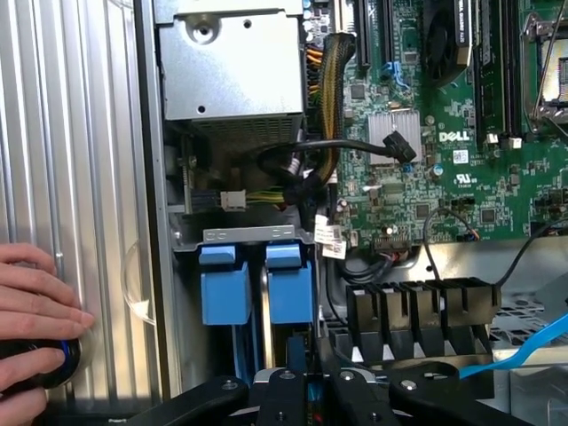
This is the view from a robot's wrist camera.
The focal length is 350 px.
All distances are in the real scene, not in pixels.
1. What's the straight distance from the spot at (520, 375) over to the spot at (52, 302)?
Close to 350 millimetres.
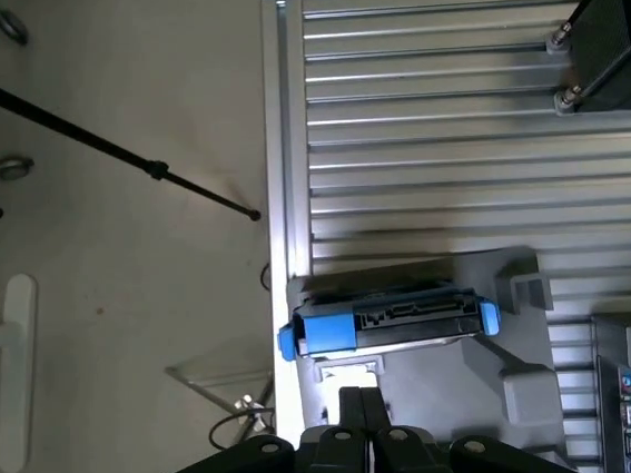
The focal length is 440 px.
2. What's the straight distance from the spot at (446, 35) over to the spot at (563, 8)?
Close to 104 millimetres.
